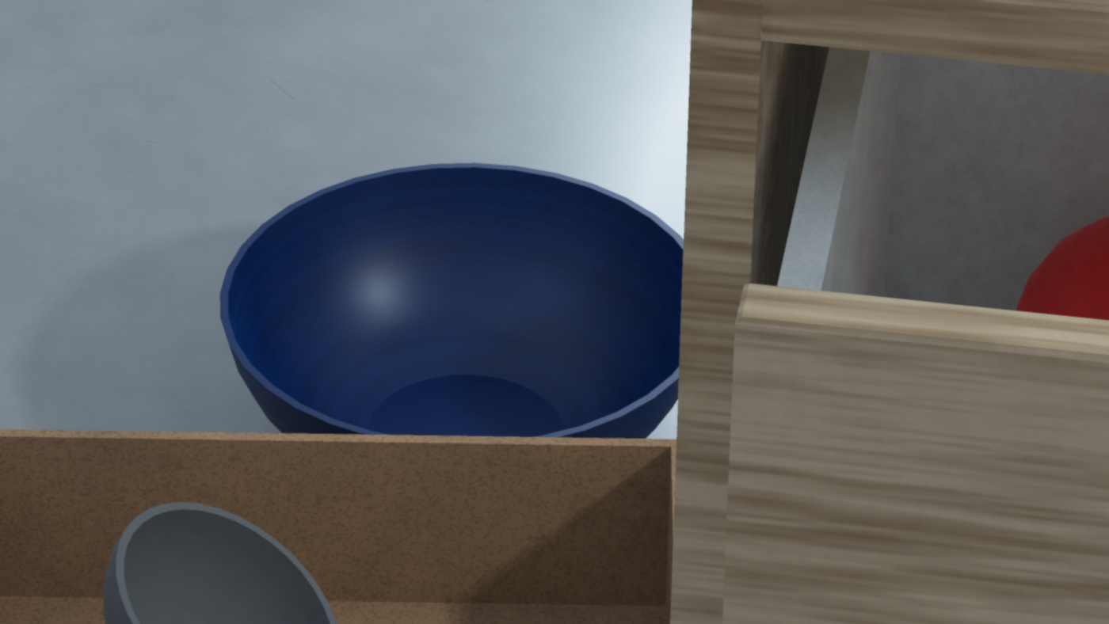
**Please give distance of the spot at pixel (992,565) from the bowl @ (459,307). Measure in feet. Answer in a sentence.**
My estimate is 3.5 ft.

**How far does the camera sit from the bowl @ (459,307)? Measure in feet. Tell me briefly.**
Close to 6.4 ft.

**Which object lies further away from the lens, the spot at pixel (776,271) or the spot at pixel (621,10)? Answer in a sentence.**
The spot at pixel (621,10) is deeper.

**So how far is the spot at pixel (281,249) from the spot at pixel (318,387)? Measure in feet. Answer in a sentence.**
That's roughly 0.2 ft.

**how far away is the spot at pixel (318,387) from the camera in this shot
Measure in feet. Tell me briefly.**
About 6.3 ft from the camera.

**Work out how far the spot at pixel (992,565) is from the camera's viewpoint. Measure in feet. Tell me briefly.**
Maybe 2.9 ft.

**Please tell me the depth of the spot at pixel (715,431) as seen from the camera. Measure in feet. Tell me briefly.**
3.2 ft, roughly.

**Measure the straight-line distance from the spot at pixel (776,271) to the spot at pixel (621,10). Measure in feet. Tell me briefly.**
3.8 ft

